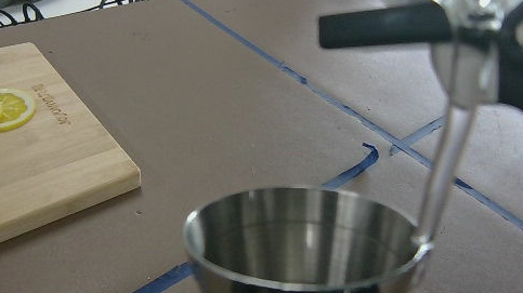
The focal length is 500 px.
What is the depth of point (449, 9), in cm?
9.4
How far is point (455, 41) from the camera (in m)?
0.096
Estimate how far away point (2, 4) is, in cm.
83.5
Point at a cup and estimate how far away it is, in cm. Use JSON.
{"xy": [303, 270], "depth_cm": 18.0}
